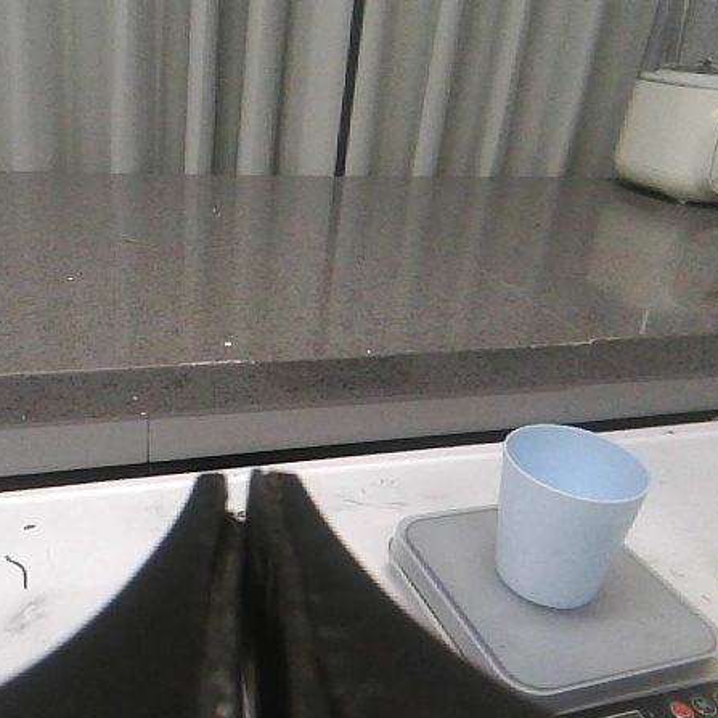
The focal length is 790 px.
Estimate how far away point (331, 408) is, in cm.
63.3
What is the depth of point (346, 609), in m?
0.080
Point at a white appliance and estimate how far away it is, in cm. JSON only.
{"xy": [691, 143], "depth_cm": 112.5}
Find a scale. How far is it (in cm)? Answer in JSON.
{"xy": [627, 665], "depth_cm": 41.5}
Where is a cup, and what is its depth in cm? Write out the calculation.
Position in the image: (583, 509)
Opposite edges: (563, 607), (579, 429)
Span in the image = sqrt((579 - 563)^2 + (607 - 429)^2) = 179 px
Actual span: about 10.0 cm
Depth = focal length * actual span / span in the image = 790 * 10.0 / 179 = 44.1 cm
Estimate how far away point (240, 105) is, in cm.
117.0
